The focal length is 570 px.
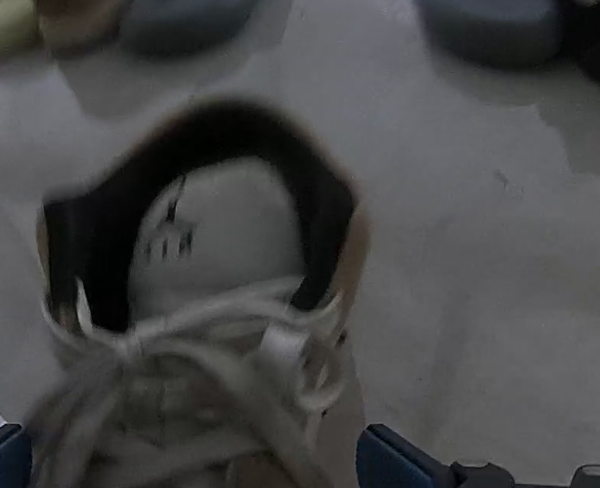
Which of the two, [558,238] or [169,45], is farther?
[169,45]

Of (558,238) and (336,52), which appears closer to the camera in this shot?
(558,238)

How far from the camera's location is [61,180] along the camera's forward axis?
0.32m

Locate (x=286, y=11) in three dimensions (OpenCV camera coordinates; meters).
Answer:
(-0.005, -0.183, 0.430)

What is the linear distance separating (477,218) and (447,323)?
0.06m

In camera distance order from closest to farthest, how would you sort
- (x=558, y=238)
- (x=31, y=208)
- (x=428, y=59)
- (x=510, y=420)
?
(x=510, y=420)
(x=558, y=238)
(x=31, y=208)
(x=428, y=59)

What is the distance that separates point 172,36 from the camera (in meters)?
0.38

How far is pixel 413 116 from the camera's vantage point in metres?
0.33

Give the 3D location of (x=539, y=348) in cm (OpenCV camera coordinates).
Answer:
(10.1, 4.0, 22.2)

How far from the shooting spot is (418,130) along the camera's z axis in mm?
316

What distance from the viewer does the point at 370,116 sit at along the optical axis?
12.93 inches

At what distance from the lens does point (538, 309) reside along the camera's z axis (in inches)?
9.24

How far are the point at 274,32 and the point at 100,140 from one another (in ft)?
0.51

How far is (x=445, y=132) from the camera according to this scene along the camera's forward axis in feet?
1.03

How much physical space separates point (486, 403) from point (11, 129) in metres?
0.35

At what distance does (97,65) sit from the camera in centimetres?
41.2

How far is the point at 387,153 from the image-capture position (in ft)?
1.01

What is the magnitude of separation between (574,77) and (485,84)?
0.221ft

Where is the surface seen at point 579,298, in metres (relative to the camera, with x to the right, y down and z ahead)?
(0.126, 0.021, 0.235)

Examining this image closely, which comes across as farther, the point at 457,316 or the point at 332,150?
the point at 332,150

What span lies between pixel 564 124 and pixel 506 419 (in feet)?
0.62

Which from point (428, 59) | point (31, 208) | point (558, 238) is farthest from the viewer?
point (428, 59)

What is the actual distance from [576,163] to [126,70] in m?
0.31
